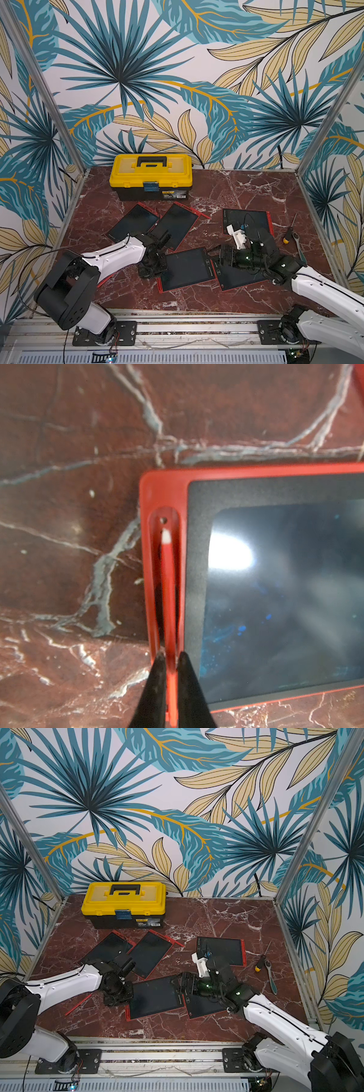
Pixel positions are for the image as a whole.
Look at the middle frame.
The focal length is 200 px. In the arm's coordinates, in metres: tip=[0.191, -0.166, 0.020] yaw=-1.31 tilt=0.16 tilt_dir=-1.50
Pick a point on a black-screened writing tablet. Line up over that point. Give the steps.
Black-screened writing tablet: pixel (322, 599)
Where the gripper would land: (171, 660)
Error right in the image ≈ 0.074 m
Error up in the image ≈ 0.022 m
Image right, in the arm's axes = (cos(yaw), sin(yaw)) = (cos(-1.31), sin(-1.31)) = (0.258, -0.966)
Image up, in the arm's axes = (-sin(yaw), cos(yaw)) = (0.966, 0.258)
Move = error right × image right + error up × image up = 0.074 × (0.258, -0.966) + 0.022 × (0.966, 0.258) = (0.040, -0.066) m
Goal = tip + move = (0.191, -0.166) + (0.040, -0.066) = (0.231, -0.232) m
Distance to move = √(0.040² + (-0.066)²) = 0.077 m
Lined up before moving (within 0.02 m)? 0.077 ≥ 0.02, so no
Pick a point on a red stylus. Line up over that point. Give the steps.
Red stylus: pixel (168, 590)
Where the gripper would land: (171, 660)
Error right in the image ≈ -0.001 m
Error up in the image ≈ 0.039 m
Image right, in the arm's axes = (cos(yaw), sin(yaw)) = (cos(-1.31), sin(-1.31)) = (0.258, -0.966)
Image up, in the arm's axes = (-sin(yaw), cos(yaw)) = (0.966, 0.258)
Move = error right × image right + error up × image up = -0.001 × (0.258, -0.966) + 0.039 × (0.966, 0.258) = (0.037, 0.011) m
Goal = tip + move = (0.191, -0.166) + (0.037, 0.011) = (0.228, -0.155) m
Distance to move = √(0.037² + 0.011²) = 0.039 m
Lined up before moving (within 0.02 m)? 0.039 ≥ 0.02, so no
